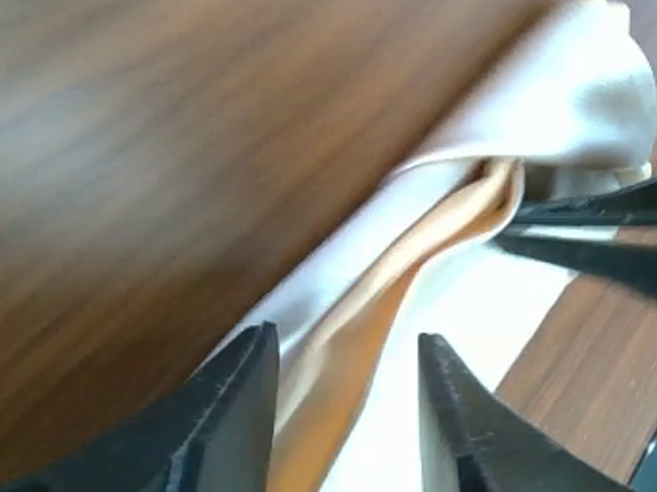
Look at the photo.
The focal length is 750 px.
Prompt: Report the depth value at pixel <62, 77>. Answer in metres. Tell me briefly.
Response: The distance from the camera to pixel <62, 77> is 0.115 m.

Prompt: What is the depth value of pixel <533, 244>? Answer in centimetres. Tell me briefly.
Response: The z-distance from the camera to pixel <533, 244> is 19.4 cm.

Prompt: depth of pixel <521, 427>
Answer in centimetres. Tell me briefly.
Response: The estimated depth of pixel <521, 427> from the camera is 9.4 cm.

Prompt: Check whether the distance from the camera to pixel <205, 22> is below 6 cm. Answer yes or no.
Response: no

